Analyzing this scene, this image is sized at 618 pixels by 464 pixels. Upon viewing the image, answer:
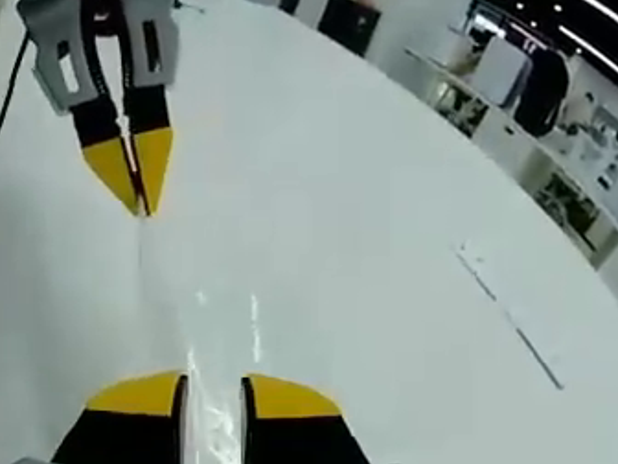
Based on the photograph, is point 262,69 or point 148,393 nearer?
point 148,393

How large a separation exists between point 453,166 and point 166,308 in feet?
2.115

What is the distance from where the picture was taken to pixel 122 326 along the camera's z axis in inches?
9.77

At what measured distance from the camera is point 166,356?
250mm

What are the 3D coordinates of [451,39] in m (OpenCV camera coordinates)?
(0.998, -1.180, 2.202)

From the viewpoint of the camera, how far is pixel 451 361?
366mm

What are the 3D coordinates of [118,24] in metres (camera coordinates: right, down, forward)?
(-0.093, -0.106, 0.161)

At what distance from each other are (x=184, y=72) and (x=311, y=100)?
0.237 metres

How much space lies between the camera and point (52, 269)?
247 millimetres

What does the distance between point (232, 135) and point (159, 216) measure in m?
0.192

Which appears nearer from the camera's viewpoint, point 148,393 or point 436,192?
point 148,393

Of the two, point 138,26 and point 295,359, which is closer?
point 138,26

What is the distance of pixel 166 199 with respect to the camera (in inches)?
13.95

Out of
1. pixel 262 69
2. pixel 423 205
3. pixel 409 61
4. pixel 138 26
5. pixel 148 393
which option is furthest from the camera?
pixel 409 61

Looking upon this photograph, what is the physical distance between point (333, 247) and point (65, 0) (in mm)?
335

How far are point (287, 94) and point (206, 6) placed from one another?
550 millimetres

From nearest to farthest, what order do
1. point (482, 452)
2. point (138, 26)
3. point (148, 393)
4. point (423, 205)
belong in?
1. point (148, 393)
2. point (138, 26)
3. point (482, 452)
4. point (423, 205)

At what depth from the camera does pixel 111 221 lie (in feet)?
1.004

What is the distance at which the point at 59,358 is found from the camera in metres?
0.208

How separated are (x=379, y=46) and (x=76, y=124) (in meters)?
2.427

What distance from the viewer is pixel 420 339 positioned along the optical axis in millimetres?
370

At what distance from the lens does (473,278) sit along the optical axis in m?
0.489

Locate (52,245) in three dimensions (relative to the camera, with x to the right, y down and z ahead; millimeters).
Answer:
(-200, 16, 260)
